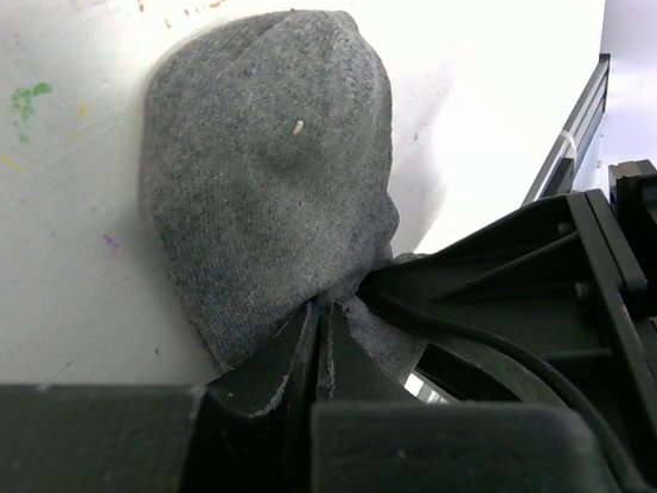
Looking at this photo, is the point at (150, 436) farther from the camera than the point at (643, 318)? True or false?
False.

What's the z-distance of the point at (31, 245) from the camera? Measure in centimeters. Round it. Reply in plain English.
It's roughly 8 cm from the lens.

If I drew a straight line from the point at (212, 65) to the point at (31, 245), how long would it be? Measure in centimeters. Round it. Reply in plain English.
My estimate is 5 cm.

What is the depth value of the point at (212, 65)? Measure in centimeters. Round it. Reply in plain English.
Estimated at 10 cm.

